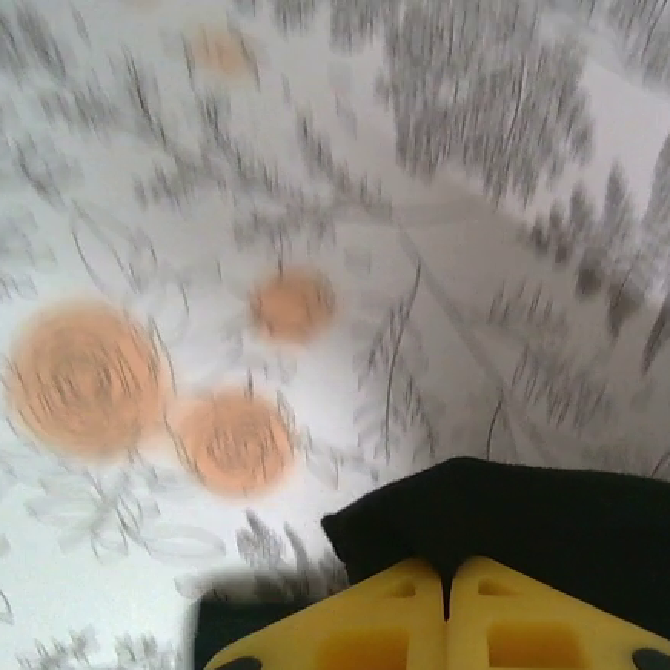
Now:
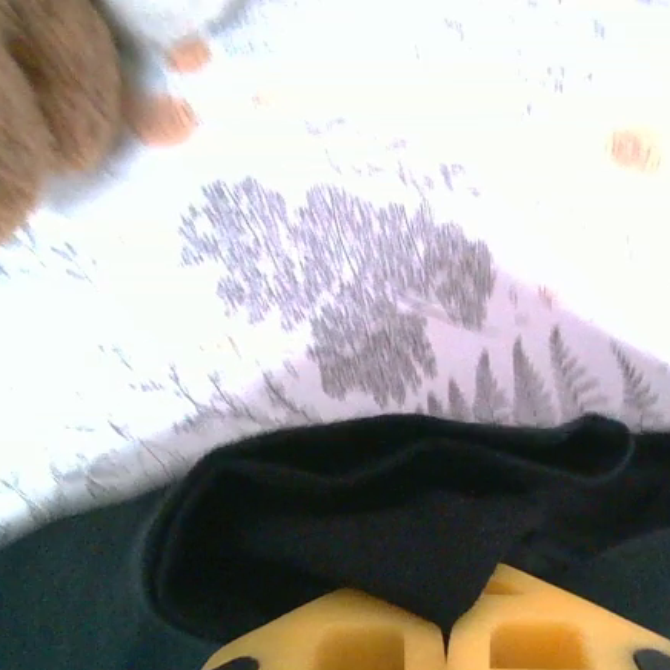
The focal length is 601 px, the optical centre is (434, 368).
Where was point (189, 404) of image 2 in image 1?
[166, 155]
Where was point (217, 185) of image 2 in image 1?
out of view
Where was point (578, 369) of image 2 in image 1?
out of view
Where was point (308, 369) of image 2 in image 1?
[375, 119]
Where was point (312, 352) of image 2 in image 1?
[385, 90]
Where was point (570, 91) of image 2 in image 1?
out of view
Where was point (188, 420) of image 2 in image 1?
[162, 182]
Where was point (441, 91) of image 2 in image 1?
out of view
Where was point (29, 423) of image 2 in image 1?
out of view
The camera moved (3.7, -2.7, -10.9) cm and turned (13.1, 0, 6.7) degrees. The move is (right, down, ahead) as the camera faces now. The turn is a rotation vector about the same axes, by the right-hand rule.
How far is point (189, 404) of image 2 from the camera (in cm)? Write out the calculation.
Match in image 1: (166, 155)
Lens distortion: small
With the camera's turn undone = (166, 155) rotated by (-13.1, 0, -6.7) degrees = (164, 331)
Parallax in y = 331 - 404 = -73 px
Pixels from centre = 331 - 368 = -37 px
Depth = (focal length × move down - pixels from centre × move ahead) / parallax = (601 × (-2.7) - (-37) × (-10.9)) / (-73) = (-1622.7 - 403.3) / (-73) = -2026 / (-73) = 27.8 cm
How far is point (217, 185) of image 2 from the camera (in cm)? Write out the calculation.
Match in image 1: out of view, so can't triangulate
Depth by eye ≈ 29.2 cm
